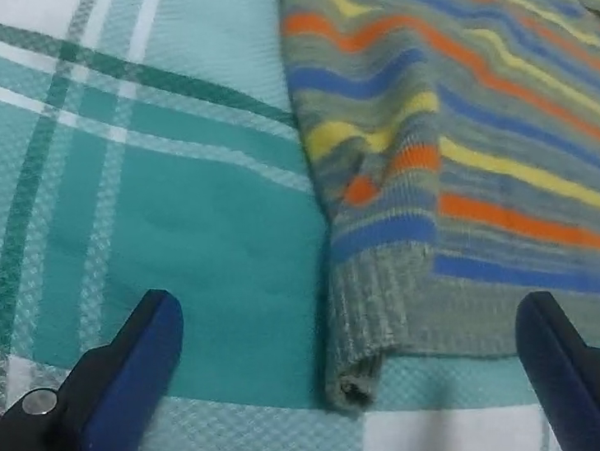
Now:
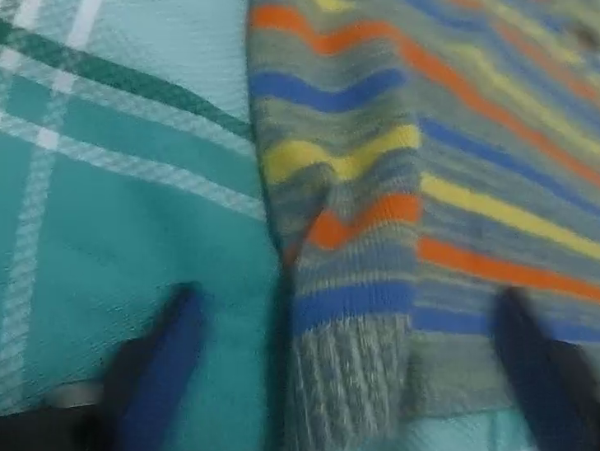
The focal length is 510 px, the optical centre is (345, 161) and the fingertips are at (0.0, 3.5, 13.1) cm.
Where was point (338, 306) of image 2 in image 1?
[361, 242]
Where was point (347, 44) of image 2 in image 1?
[370, 40]
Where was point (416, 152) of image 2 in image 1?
[433, 115]
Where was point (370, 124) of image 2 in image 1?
[395, 101]
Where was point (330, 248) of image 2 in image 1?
[361, 204]
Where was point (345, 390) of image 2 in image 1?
[364, 307]
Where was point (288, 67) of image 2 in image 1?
[320, 63]
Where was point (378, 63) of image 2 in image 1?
[399, 48]
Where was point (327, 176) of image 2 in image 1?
[361, 147]
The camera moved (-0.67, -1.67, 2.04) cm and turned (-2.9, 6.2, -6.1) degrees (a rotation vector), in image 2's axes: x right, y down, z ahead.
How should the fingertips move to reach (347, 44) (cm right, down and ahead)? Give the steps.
Match in image 1: (370, 40)
Lens distortion: small
With the camera's turn undone = (370, 40) rotated by (2.9, -6.2, 6.1) degrees = (329, 13)
Parallax in y = 13 − 44 = -31 px
Pixels from centre = 13 − 161 = -148 px
Depth = (focal length × move down − pixels from centre × move ahead) ÷ parallax = (510 × (-1.67) − (-148) × 2.04) ÷ (-31) = (-851.7 − (-301.92)) ÷ (-31) = -549.78 ÷ (-31) = 17.7 cm
Right of the camera = (x − centre x) × depth ÷ focal length = (347 − 345) × 17.7 ÷ 510 = 0.1 cm
Down from the camera = (y − centre y) × depth ÷ focal length = (44 − 161) × 17.7 ÷ 510 = -4.1 cm
Offset = (right, down, depth) − fingertips = (0.1, -4.1, 17.7) − (0.0, 3.5, 13.1) = (0.1, -7.6, 4.6) cm
Would closing now pinch that exact spot? no
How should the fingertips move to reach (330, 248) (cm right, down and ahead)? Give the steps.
Match in image 1: (361, 204)
Lens distortion: small
With the camera's turn undone = (361, 204) rotated by (2.9, -6.2, 6.1) degrees = (303, 177)
Parallax in y = 177 − 248 = -71 px
Pixels from centre = 177 − 161 = 16 px
Depth = (focal length × move down − pixels from centre × move ahead) ÷ parallax = (510 × (-1.67) − 16 × 2.04) ÷ (-71) = (-851.7 − 32.64) ÷ (-71) = -884.34 ÷ (-71) = 12.5 cm
Right of the camera = (x − centre x) × depth ÷ focal length = (330 − 345) × 12.5 ÷ 510 = -0.4 cm
Down from the camera = (y − centre y) × depth ÷ focal length = (248 − 161) × 12.5 ÷ 510 = 2.1 cm
Offset = (right, down, depth) − fingertips = (-0.4, 2.1, 12.5) − (0.0, 3.5, 13.1) = (-0.4, -1.4, -0.6) cm
Would closing now pinch that exact spot? maybe
